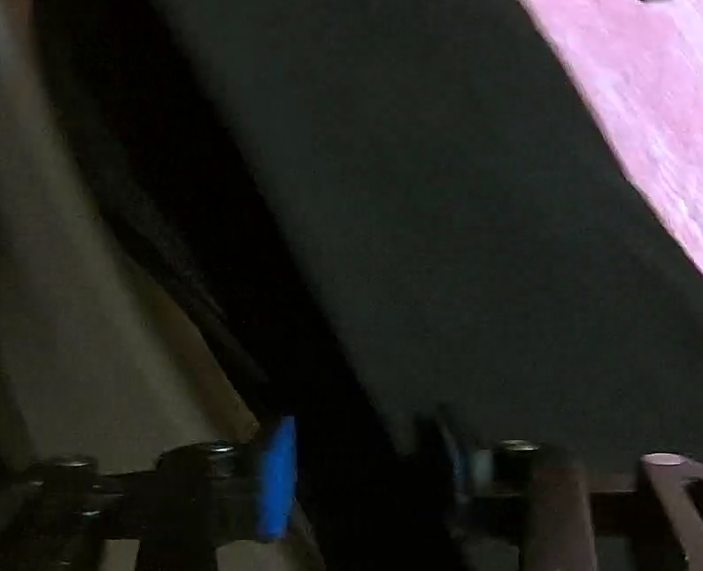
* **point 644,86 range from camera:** 19.3 inches
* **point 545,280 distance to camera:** 8.6 inches
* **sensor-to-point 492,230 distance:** 8.6 inches
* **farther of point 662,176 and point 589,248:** point 662,176
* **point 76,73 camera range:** 6.6 inches
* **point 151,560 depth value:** 2.6 inches
